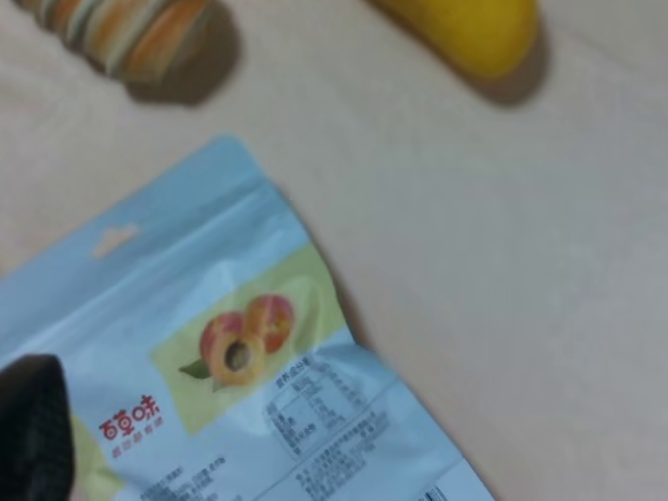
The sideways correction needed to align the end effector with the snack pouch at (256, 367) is 2.0 in to the left.
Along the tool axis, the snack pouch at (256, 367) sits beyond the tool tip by 6.8 in.
